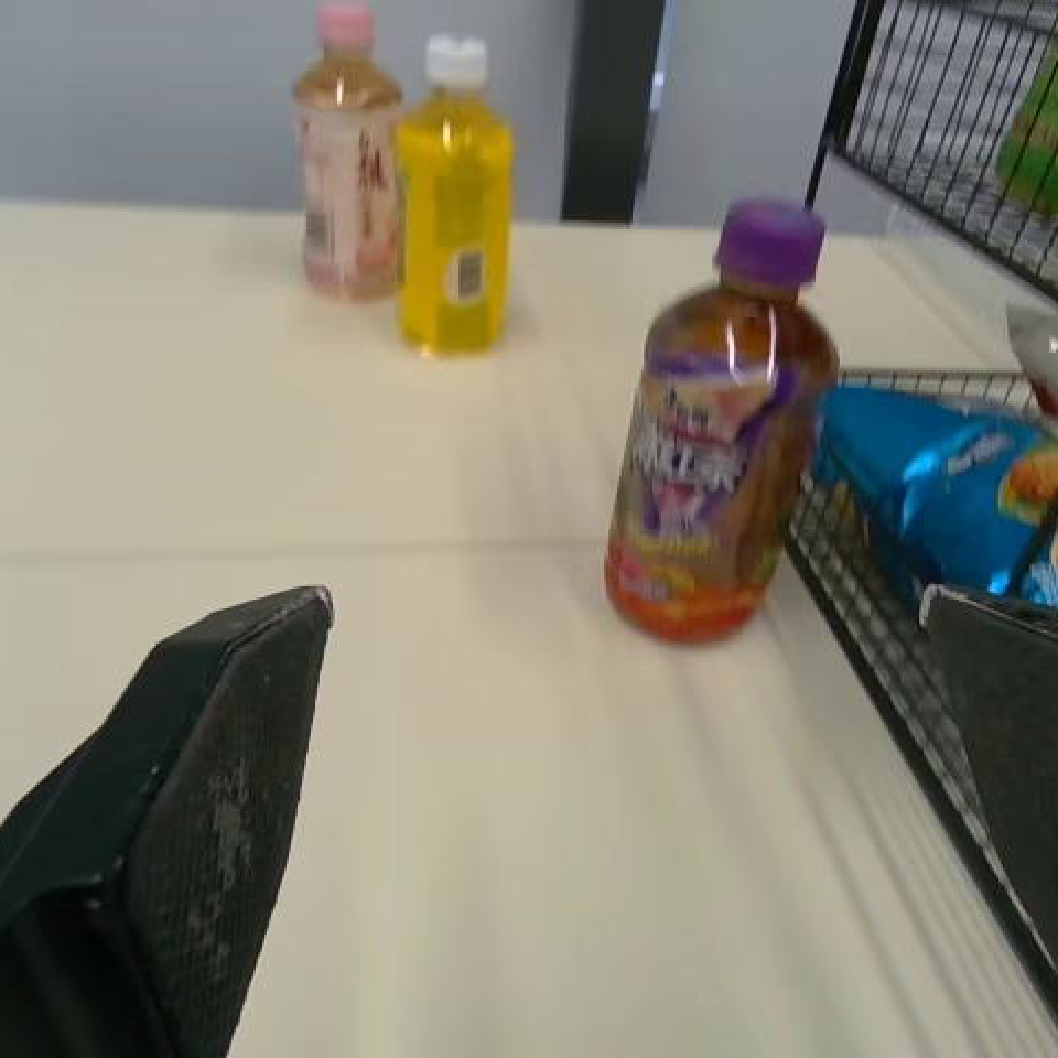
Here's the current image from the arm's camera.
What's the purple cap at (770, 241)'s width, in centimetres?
approximately 2.8 cm
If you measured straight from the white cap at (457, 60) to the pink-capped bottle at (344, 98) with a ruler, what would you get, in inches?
approximately 3.5 in
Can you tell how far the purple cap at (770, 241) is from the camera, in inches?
approximately 9.7 in
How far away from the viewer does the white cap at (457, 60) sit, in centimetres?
approximately 40.3 cm
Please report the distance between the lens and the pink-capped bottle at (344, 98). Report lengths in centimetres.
approximately 46.1 cm
